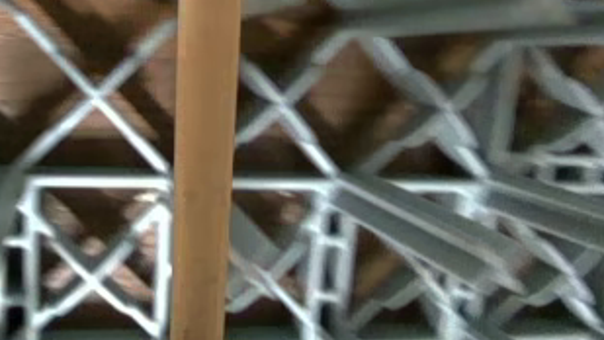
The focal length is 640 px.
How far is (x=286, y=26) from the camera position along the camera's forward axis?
0.202 m

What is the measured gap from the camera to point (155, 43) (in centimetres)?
17.7

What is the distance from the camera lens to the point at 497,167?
222 millimetres

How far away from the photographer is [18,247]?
0.177 metres

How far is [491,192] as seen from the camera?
0.727 ft

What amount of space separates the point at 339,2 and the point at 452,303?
0.108 metres

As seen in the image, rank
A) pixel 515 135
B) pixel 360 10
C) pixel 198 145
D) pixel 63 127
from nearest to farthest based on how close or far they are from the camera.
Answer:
1. pixel 198 145
2. pixel 63 127
3. pixel 360 10
4. pixel 515 135

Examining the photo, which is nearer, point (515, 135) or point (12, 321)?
point (12, 321)

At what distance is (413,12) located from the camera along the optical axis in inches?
6.64

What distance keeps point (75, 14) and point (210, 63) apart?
12.2 cm

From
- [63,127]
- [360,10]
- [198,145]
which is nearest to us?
[198,145]

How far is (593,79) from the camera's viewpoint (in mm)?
233

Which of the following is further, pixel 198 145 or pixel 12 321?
pixel 12 321

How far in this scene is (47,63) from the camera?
17.9 centimetres

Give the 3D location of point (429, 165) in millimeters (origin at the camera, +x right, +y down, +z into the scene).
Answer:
(41, -1, 223)

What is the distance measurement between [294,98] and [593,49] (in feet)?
0.357

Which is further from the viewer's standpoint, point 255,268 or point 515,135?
point 515,135

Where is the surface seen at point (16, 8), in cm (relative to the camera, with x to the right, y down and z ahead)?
(-7.7, -4.4, 16.3)

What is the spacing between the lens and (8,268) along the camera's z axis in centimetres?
17.8

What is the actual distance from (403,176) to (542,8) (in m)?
0.094

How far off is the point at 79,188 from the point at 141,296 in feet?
0.131

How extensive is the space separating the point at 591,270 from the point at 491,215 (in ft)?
0.164

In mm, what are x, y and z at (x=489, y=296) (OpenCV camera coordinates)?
(63, 44, 234)
